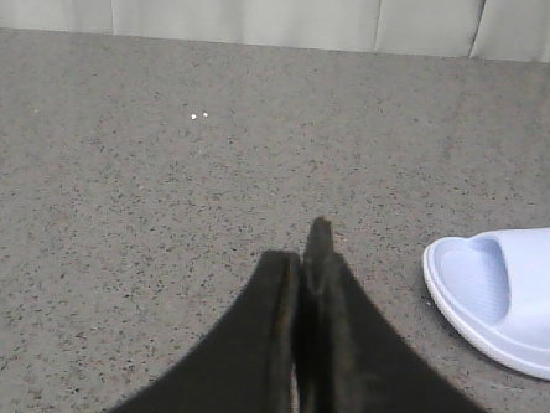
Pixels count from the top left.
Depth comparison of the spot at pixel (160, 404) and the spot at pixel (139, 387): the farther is the spot at pixel (139, 387).
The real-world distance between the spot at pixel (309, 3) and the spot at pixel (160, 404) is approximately 0.678 metres.
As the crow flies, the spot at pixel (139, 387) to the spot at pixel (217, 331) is 0.289 metres.
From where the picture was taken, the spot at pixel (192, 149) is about 0.547 metres away.
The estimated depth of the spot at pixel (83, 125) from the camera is 0.573 metres.
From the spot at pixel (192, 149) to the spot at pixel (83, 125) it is 0.110 metres.
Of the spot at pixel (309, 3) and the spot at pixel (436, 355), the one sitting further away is the spot at pixel (309, 3).
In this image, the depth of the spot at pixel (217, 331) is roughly 0.089 metres.
